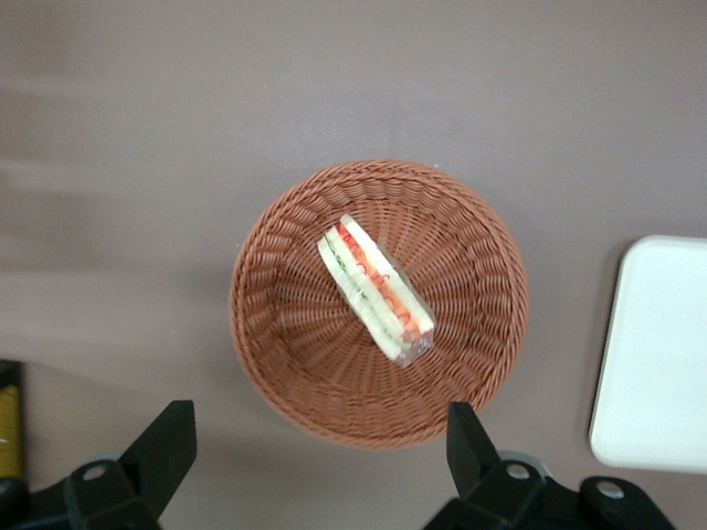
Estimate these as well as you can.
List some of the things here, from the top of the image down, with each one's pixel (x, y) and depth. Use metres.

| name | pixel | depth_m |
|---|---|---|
| wrapped sandwich | [401, 325] | 0.351 |
| brown wicker basket | [296, 337] | 0.469 |
| white plastic tray | [651, 405] | 0.491 |

